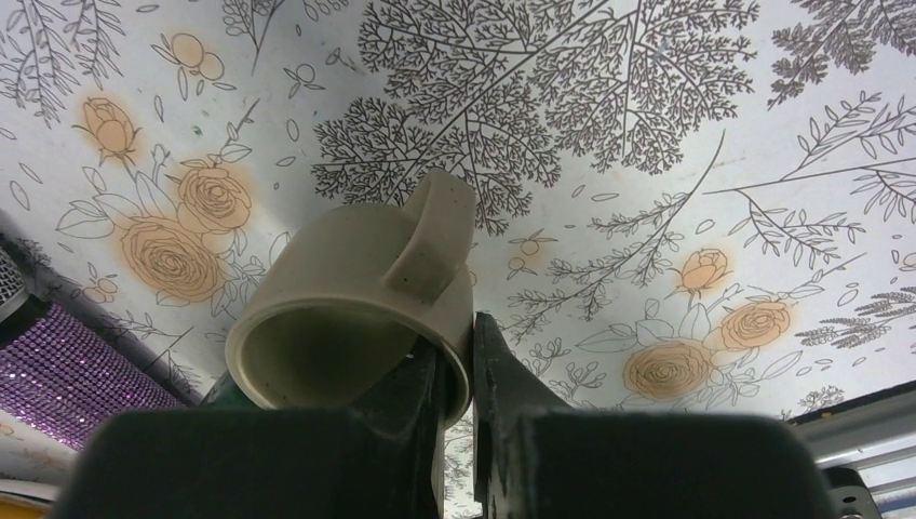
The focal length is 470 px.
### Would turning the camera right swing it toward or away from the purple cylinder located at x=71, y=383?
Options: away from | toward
away from

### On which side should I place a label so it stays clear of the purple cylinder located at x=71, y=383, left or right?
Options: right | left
right

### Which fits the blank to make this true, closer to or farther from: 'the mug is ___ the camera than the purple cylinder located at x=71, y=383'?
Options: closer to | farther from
closer to

